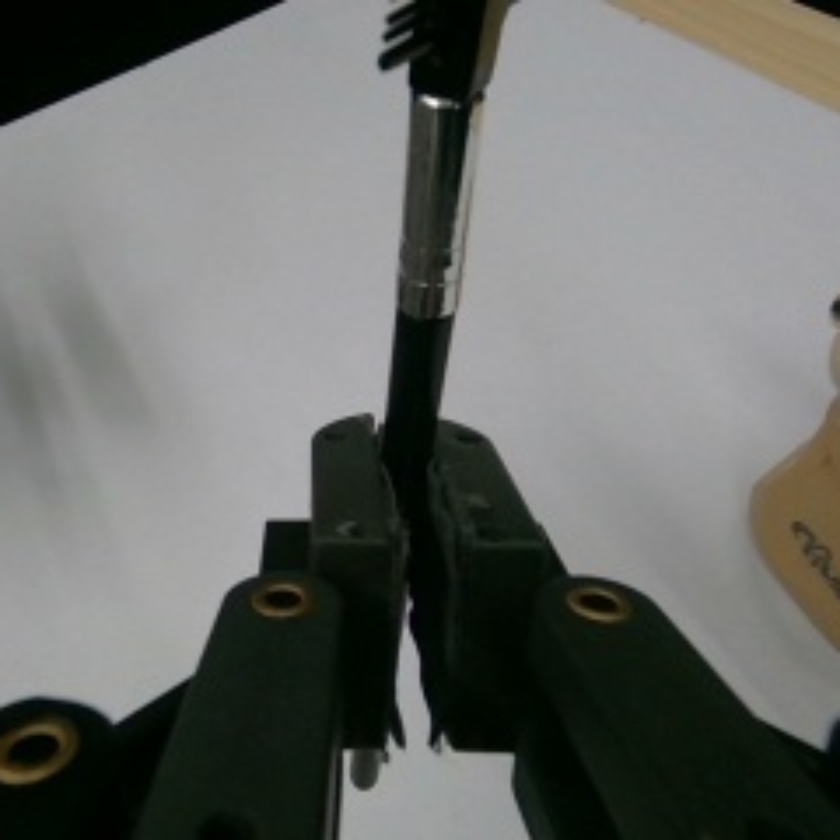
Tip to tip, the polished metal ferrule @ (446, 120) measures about 22 millimetres.
